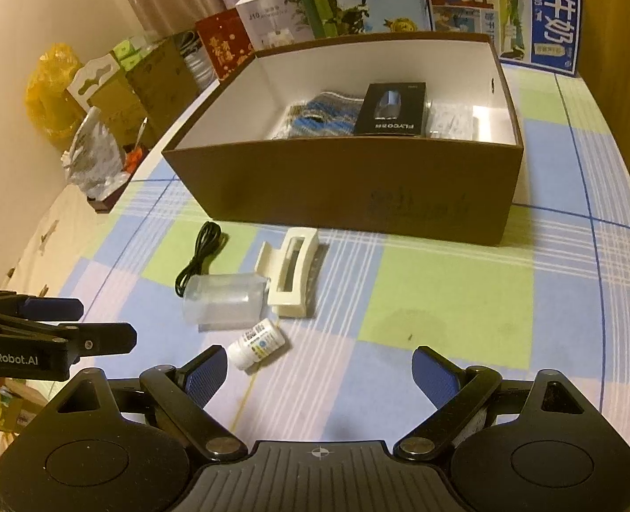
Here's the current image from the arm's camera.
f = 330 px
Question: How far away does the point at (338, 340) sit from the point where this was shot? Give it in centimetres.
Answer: approx. 27.6 cm

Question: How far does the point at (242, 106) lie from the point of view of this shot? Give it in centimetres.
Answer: approx. 43.2 cm

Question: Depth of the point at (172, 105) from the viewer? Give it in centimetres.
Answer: approx. 121.8 cm

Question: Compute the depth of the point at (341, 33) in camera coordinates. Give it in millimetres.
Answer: approx. 501 mm

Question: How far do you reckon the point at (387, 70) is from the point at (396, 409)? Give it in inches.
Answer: approx. 16.3 in

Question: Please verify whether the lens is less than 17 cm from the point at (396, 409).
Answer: no

